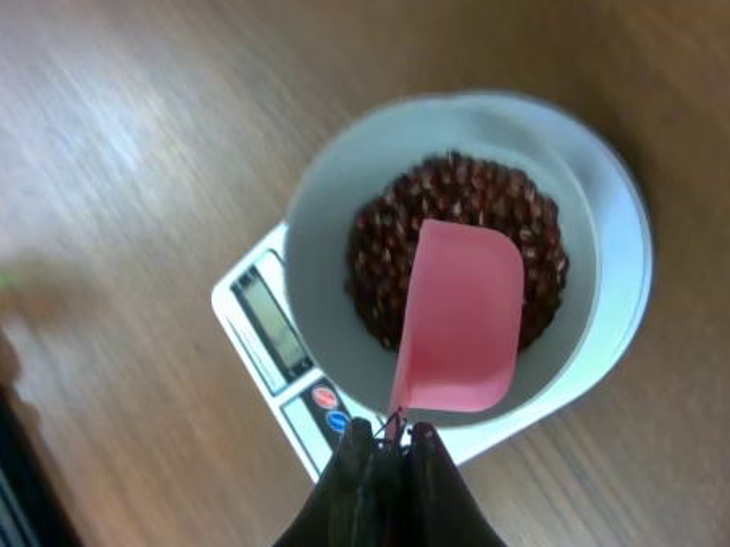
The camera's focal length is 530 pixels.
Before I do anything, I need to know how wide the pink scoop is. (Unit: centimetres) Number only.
2.8
